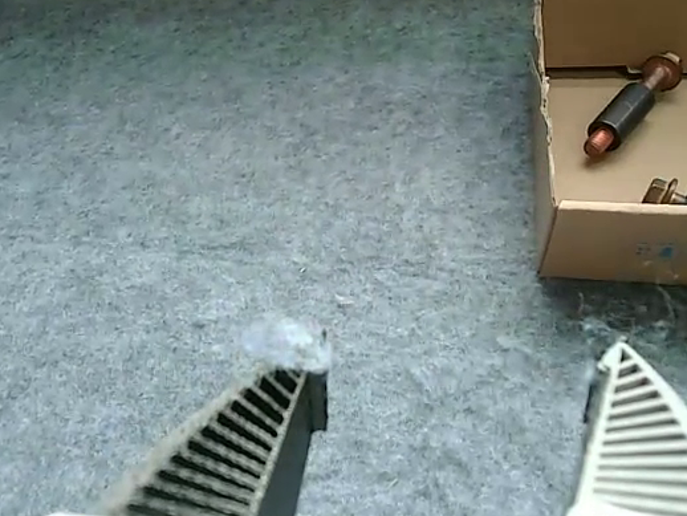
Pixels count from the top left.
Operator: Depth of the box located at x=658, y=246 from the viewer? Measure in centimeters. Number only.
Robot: 22.9
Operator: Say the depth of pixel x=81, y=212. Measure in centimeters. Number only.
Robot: 32.1
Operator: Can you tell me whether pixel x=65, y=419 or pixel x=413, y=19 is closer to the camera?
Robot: pixel x=65, y=419
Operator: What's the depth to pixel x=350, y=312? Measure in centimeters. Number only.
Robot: 26.6
